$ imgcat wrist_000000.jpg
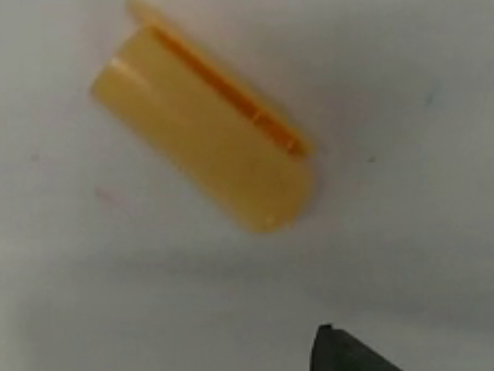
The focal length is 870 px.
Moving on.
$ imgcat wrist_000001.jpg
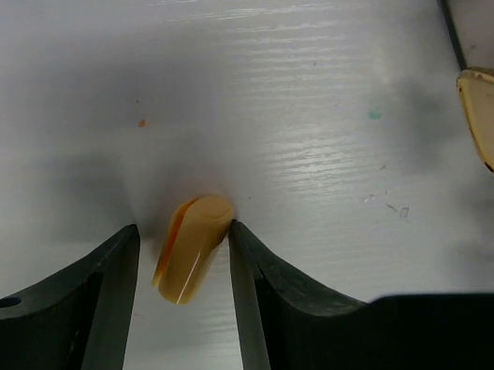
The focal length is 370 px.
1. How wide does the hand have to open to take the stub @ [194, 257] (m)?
0.019 m
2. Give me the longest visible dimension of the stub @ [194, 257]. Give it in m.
0.046 m
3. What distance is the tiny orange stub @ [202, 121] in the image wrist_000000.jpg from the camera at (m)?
0.152 m
